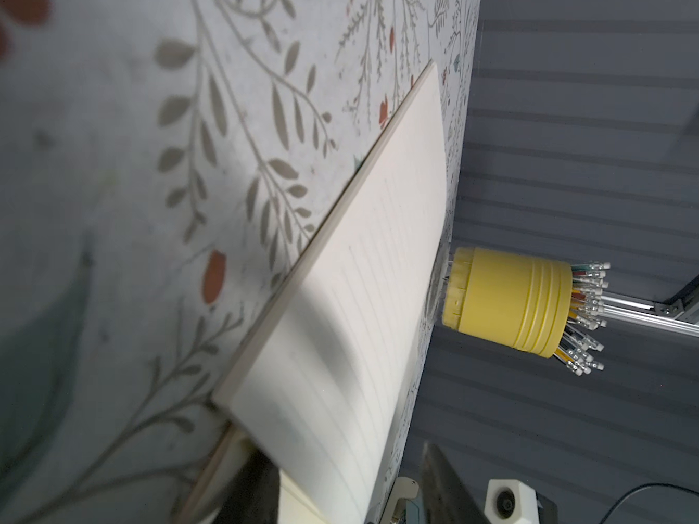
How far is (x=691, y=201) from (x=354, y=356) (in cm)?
63.8

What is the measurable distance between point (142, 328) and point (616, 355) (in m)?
0.85

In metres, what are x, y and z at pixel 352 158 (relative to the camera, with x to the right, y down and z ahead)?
(0.001, -0.033, 0.119)

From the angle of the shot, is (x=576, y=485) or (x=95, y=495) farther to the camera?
(x=576, y=485)

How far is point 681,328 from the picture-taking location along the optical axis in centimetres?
67.5

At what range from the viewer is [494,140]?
0.56 meters

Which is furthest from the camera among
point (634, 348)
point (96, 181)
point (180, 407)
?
point (634, 348)

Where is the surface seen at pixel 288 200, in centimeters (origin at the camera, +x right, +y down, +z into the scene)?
(-1.5, -1.4, 8.5)

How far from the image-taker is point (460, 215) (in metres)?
0.71

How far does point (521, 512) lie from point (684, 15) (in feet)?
1.60

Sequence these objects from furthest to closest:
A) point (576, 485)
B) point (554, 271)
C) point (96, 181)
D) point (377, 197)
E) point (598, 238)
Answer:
point (598, 238)
point (576, 485)
point (554, 271)
point (377, 197)
point (96, 181)

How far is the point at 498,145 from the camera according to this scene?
0.56m

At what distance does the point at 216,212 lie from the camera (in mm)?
63

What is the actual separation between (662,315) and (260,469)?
0.87 m

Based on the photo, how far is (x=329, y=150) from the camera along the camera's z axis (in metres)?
0.10

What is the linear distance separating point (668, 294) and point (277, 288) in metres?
0.85

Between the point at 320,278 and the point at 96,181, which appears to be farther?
the point at 320,278

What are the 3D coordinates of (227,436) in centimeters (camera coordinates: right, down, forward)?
(-2.8, 3.7, 7.9)

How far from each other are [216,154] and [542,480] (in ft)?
2.38

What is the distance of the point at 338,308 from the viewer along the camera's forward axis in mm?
119

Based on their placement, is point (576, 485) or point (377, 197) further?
point (576, 485)

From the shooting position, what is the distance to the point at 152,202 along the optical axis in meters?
0.05

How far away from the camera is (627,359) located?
67.1 centimetres
